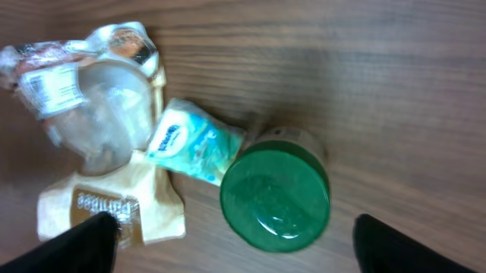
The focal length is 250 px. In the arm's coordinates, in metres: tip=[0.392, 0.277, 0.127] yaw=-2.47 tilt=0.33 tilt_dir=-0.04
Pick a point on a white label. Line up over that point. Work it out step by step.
White label: at (51, 91)
Where the gripper would land: (263, 177)
Gap right in the picture ≈ -0.201 m
Gap up in the picture ≈ 0.046 m
Picture right, in the arm's axes = (cos(yaw), sin(yaw)) = (cos(-2.47), sin(-2.47)) = (-0.783, -0.622)
Picture up, in the arm's axes = (-sin(yaw), cos(yaw)) = (0.622, -0.783)
Move = gap right * picture right + gap up * picture up = -0.201 * (-0.783, -0.622) + 0.046 * (0.622, -0.783) = (0.186, 0.089) m
Target = tip + move = (0.392, 0.277) + (0.186, 0.089) = (0.578, 0.366) m
Length of the move = sqrt(0.186^2 + 0.089^2) = 0.206 m
Lined up before moving (within 0.02 m)? 0.206 >= 0.02, so no
